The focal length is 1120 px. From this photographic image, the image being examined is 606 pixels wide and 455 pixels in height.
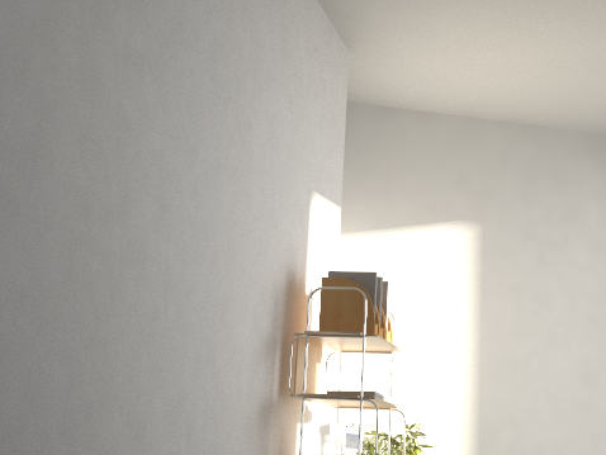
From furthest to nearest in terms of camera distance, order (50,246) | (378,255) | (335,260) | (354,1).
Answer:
1. (378,255)
2. (335,260)
3. (354,1)
4. (50,246)

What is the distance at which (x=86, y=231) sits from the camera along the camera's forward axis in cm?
300

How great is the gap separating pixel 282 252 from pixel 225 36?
3.52 feet

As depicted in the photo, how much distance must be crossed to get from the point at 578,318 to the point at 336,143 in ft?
6.86

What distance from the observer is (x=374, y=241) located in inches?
259

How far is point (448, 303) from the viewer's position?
21.7ft

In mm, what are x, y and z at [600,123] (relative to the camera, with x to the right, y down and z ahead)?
(1832, -640, 6852)

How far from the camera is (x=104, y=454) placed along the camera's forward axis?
123 inches

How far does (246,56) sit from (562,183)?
322 cm

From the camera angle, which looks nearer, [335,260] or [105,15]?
[105,15]

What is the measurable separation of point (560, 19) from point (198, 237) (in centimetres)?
245

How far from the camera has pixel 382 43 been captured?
5.78 m

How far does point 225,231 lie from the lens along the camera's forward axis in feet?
13.3

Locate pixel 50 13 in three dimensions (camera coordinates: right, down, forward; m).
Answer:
(-0.63, -0.53, 2.79)

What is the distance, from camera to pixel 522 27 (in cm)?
546

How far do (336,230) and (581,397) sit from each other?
6.69 ft

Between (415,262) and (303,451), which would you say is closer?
(303,451)

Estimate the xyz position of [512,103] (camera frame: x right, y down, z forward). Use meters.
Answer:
(1.24, -0.73, 6.58)

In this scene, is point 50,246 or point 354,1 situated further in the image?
point 354,1

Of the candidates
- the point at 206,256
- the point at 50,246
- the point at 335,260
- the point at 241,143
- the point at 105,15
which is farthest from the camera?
the point at 335,260

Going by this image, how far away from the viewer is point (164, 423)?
352 cm

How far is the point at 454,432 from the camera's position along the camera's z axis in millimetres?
6464

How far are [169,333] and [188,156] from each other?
59 centimetres
